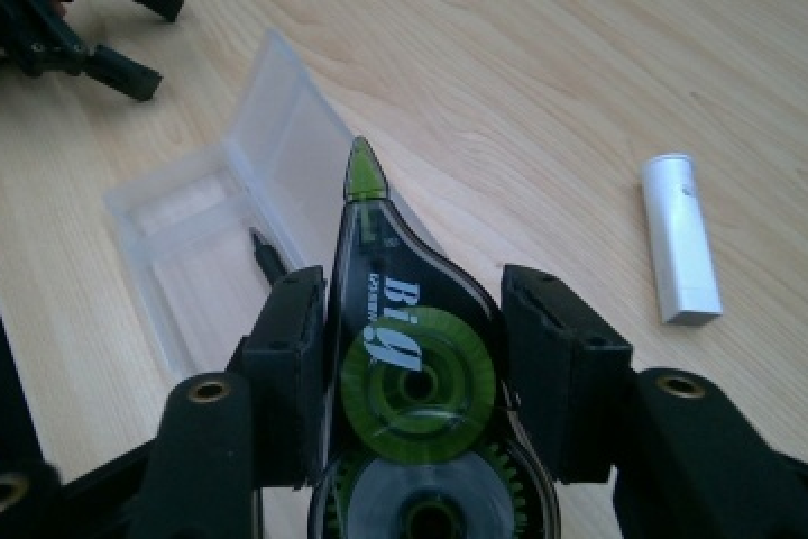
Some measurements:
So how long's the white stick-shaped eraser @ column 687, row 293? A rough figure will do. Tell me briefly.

close to 90 mm

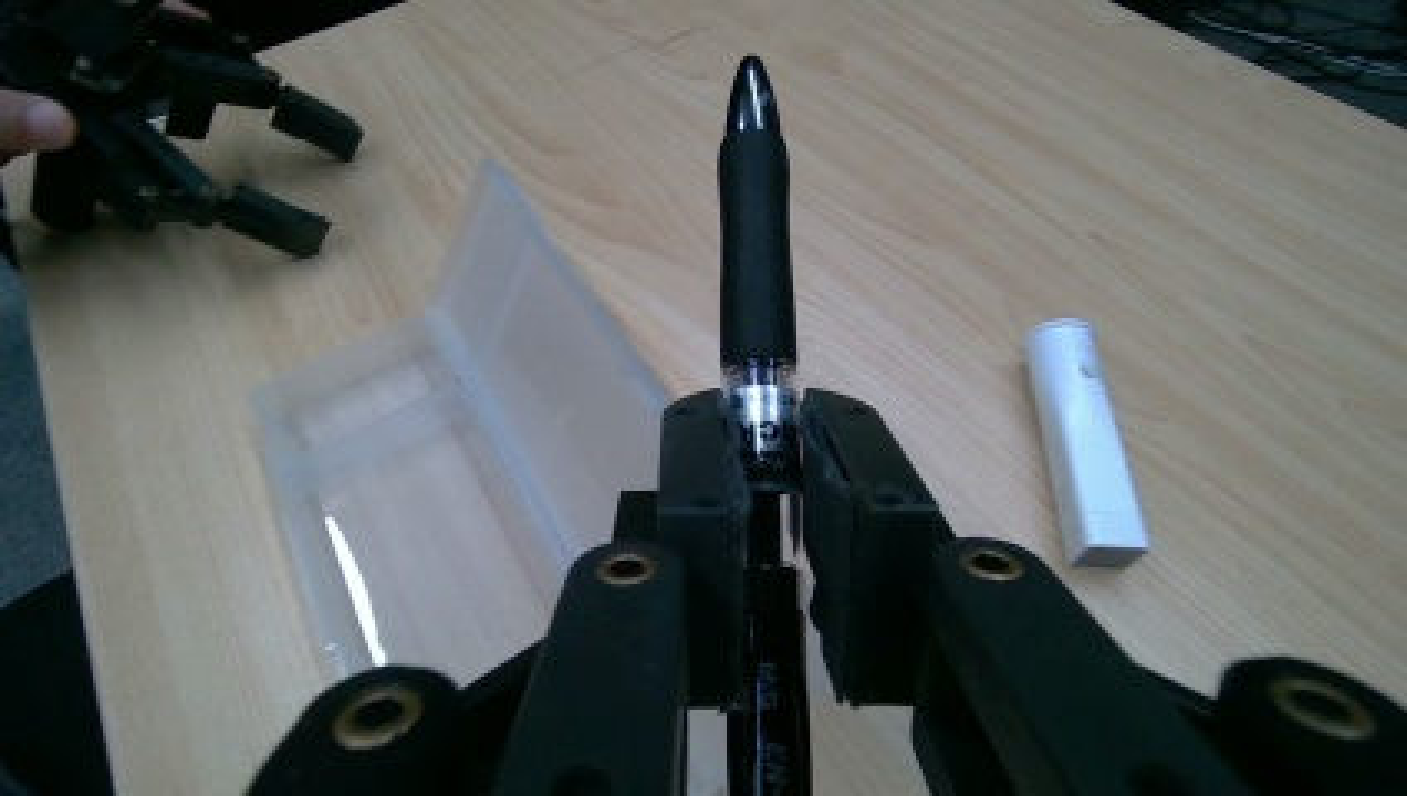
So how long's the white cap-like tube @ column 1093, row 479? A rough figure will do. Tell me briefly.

close to 88 mm

